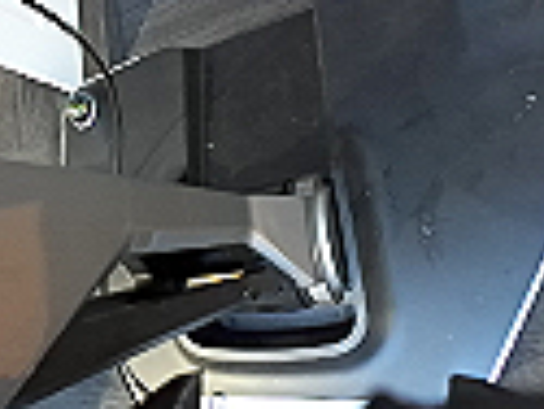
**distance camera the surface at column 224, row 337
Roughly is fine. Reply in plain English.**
From where the picture was taken, the surface at column 224, row 337 is about 0.44 m away.

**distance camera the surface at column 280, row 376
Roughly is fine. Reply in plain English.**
From where the picture was taken, the surface at column 280, row 376 is about 0.40 m away.

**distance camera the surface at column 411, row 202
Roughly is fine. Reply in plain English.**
From where the picture was taken, the surface at column 411, row 202 is about 0.38 m away.

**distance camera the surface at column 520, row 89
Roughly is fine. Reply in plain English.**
From where the picture was taken, the surface at column 520, row 89 is about 0.36 m away.

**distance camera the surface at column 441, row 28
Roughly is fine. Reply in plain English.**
From where the picture was taken, the surface at column 441, row 28 is about 0.40 m away.

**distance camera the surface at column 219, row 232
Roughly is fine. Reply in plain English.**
From where the picture was taken, the surface at column 219, row 232 is about 0.22 m away.

